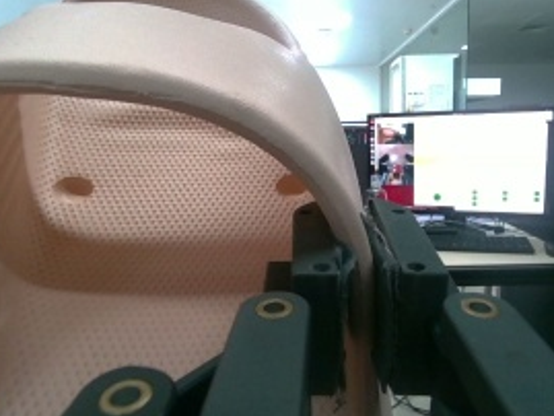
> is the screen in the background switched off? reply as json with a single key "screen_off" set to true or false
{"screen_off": false}
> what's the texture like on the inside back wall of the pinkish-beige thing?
it's covered in a grid of tiny dots or dimples.
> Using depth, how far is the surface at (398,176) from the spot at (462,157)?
Roughly 0.7 ft in a straight line.
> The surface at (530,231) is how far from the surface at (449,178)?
roughly 1.1 ft
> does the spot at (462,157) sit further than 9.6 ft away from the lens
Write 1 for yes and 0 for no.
0
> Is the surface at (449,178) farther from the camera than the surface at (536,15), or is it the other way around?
The surface at (536,15) is more distant.
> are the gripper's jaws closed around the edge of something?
yes, around a beige rim
